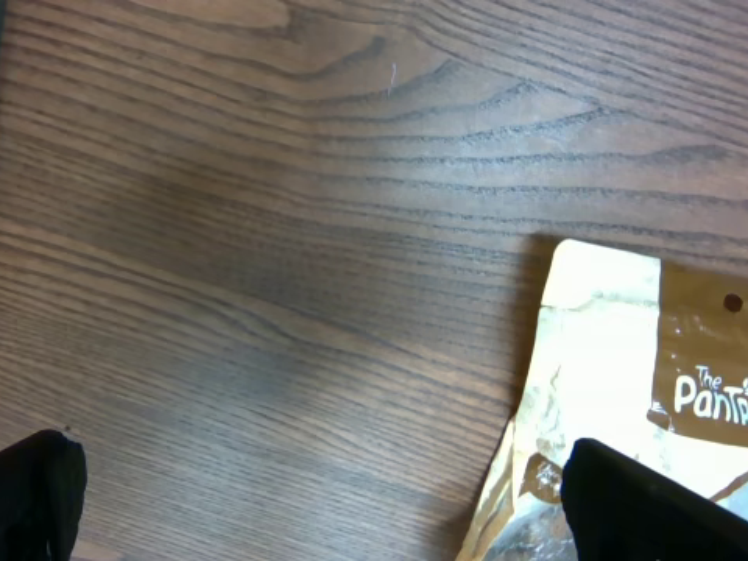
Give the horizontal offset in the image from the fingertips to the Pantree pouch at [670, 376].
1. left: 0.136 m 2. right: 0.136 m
2. right: 0.136 m
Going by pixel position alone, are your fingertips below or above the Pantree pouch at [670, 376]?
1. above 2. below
2. below
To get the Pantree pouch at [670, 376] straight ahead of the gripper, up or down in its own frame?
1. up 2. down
2. down
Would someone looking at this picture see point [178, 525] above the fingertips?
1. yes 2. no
2. no
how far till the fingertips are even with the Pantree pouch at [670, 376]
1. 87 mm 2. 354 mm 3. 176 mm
1. 87 mm
